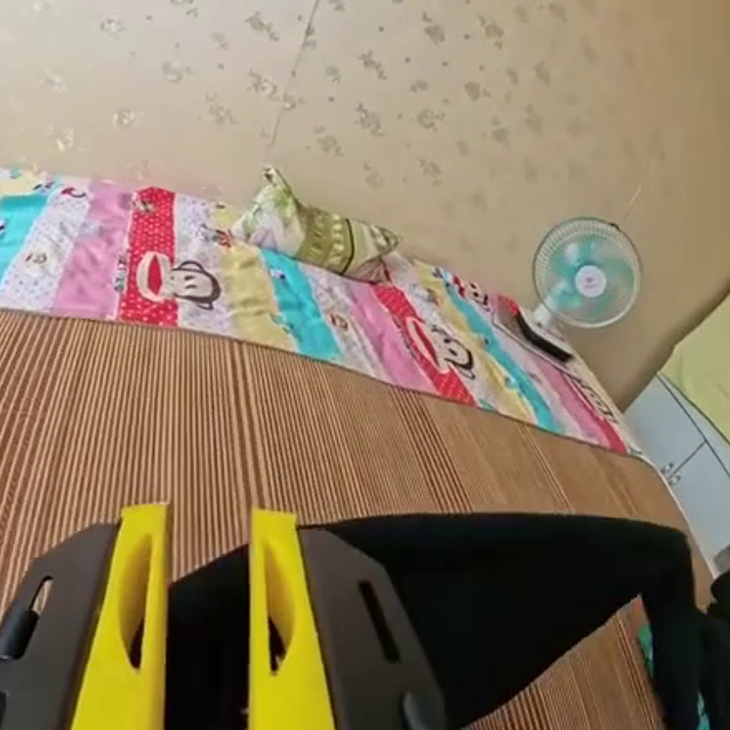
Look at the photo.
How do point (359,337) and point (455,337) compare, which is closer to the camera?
point (359,337)

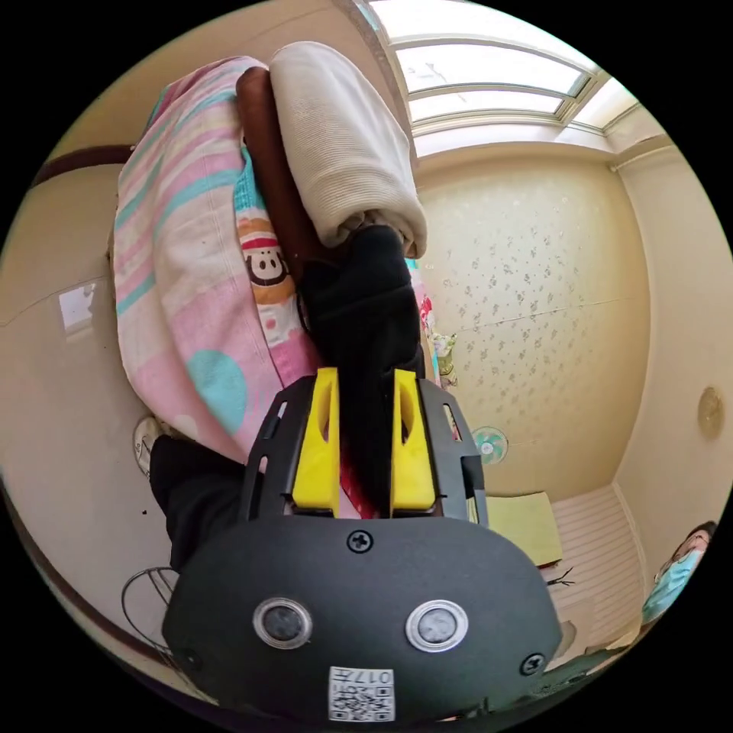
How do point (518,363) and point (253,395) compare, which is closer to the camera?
point (253,395)

